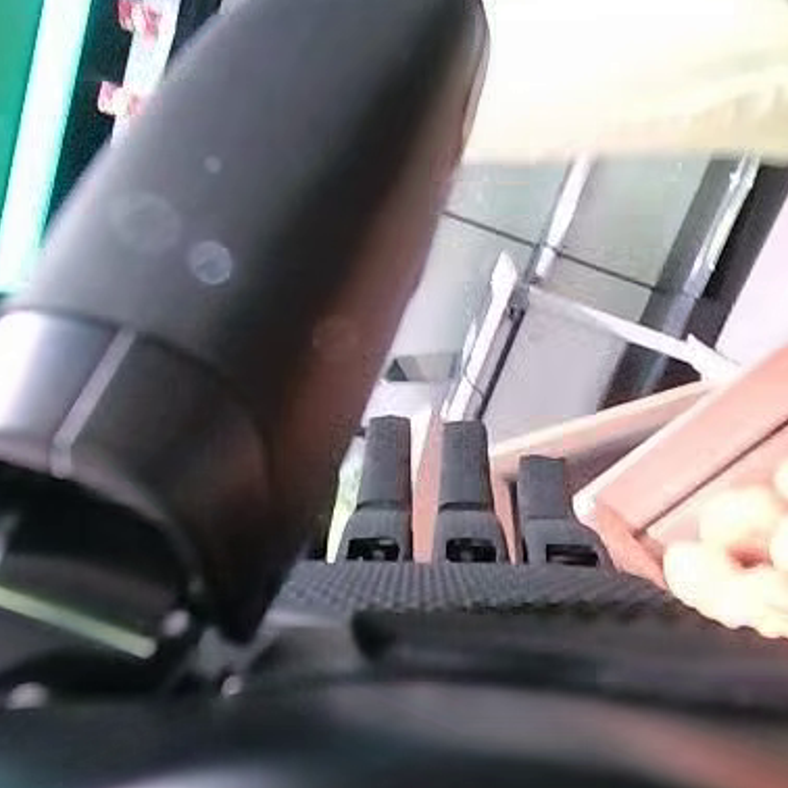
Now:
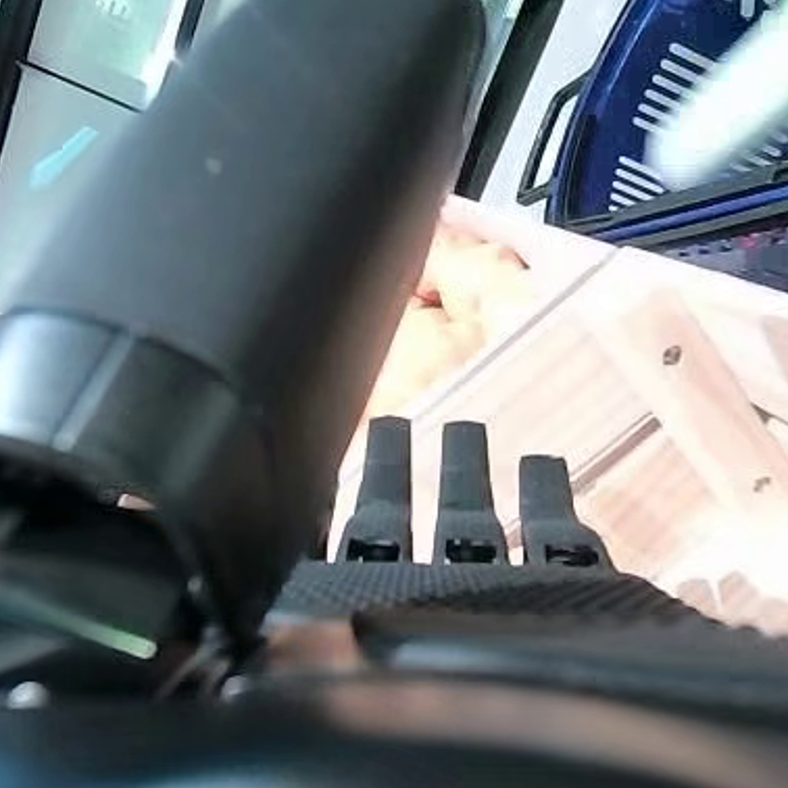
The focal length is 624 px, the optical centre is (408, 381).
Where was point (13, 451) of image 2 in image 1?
on the gripper
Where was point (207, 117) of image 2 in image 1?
on the gripper
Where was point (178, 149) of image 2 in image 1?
on the gripper
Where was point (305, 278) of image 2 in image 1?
on the gripper
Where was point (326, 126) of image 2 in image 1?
on the gripper
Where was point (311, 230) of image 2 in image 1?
on the gripper
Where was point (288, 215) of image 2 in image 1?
on the gripper
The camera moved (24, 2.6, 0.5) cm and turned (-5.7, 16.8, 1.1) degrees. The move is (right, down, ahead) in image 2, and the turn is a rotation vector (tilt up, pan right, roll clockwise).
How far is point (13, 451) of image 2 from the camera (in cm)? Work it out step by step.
In image 1: it moves with the camera, so can't triangulate
Depth by eye ≈ 4.8 cm
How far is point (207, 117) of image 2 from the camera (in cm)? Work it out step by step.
In image 1: it moves with the camera, so can't triangulate
Depth by eye ≈ 6.0 cm
